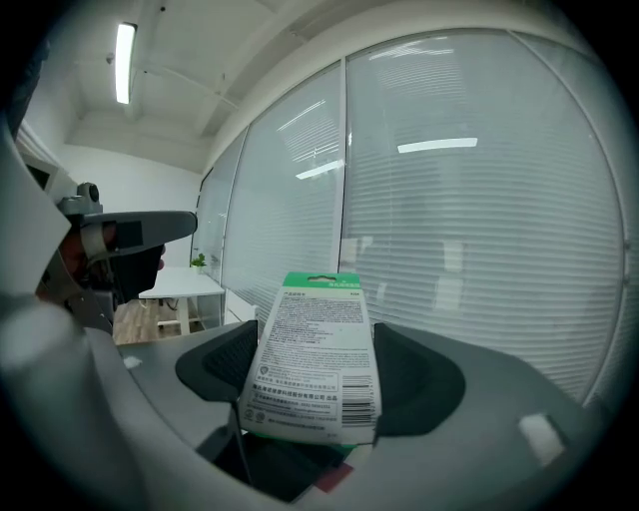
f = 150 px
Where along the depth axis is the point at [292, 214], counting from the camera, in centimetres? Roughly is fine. Looks like 65 centimetres.
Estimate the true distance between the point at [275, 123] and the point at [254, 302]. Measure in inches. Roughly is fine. Best guess: 47 inches.
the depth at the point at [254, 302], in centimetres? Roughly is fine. 80 centimetres.
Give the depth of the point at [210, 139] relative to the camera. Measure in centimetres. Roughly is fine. I'd say 222 centimetres.
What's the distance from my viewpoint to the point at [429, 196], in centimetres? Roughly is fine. Maybe 34 centimetres.
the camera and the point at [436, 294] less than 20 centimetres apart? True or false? False.
